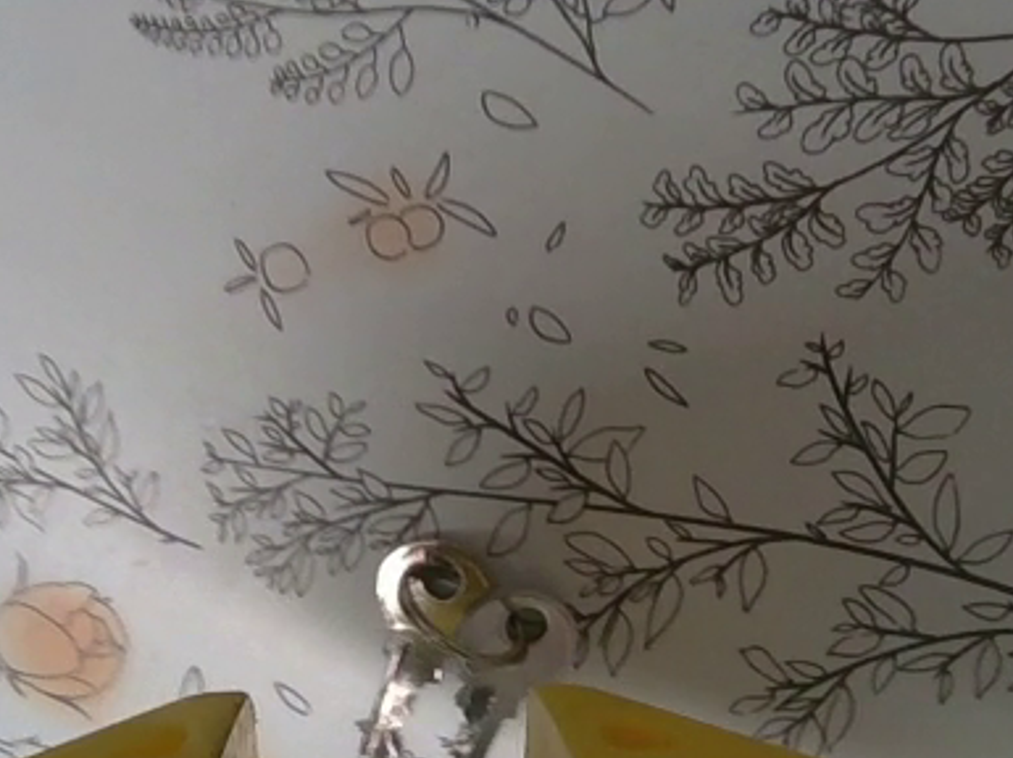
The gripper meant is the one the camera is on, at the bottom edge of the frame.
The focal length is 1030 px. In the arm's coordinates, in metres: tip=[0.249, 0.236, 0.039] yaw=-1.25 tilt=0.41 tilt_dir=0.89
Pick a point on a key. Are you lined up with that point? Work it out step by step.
Key: at (432, 582)
Spot straight below the gripper: (441, 626)
Offset right in the image ≈ -0.001 m
Offset up in the image ≈ 0.004 m
Image right, in the arm's axes = (cos(yaw), sin(yaw)) = (cos(-1.25), sin(-1.25)) = (0.315, -0.949)
Image up, in the arm's axes = (-sin(yaw), cos(yaw)) = (0.949, 0.315)
Move = offset right × image right + offset up × image up = -0.001 × (0.315, -0.949) + 0.004 × (0.949, 0.315) = (0.003, 0.002) m
Target = tip + move = (0.249, 0.236) + (0.003, 0.002) = (0.252, 0.238) m
Length of the move = √(0.003² + 0.002²) = 0.004 m
Lined up (within 0.02 m)? 0.004 < 0.02, so yes
